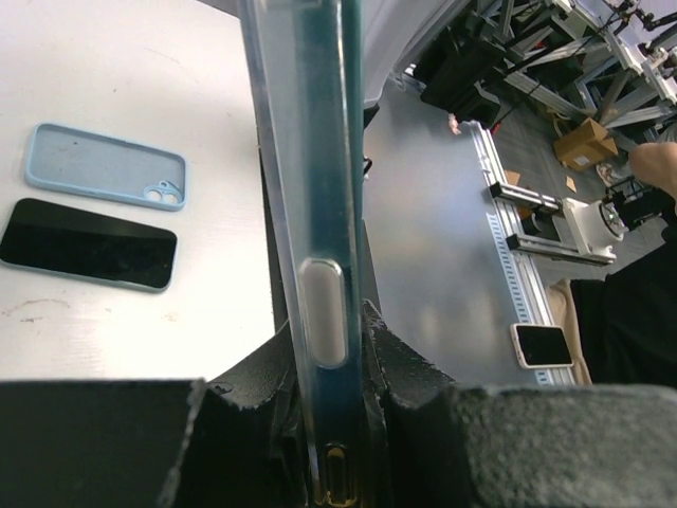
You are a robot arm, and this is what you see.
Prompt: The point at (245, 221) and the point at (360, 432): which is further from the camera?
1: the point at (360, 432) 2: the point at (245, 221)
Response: 2

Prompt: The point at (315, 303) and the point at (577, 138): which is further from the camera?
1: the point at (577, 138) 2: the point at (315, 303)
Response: 1

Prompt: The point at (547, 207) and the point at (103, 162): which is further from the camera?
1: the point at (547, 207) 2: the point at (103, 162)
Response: 1

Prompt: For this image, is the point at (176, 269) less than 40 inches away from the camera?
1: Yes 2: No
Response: 1

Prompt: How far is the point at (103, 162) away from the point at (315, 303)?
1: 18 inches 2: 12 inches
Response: 1

